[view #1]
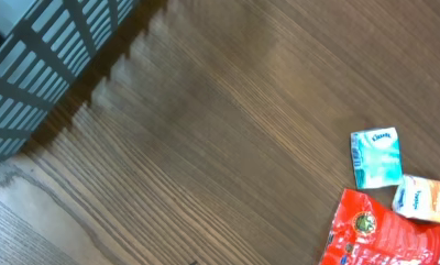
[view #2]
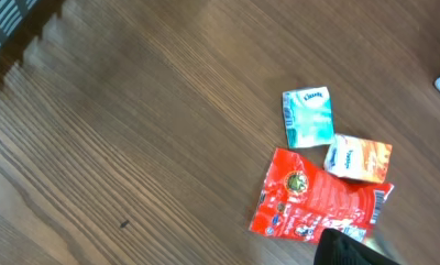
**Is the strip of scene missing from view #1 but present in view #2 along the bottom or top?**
bottom

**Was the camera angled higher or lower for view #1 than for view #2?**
higher

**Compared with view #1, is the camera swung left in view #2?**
no

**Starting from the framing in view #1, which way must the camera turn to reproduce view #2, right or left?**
right

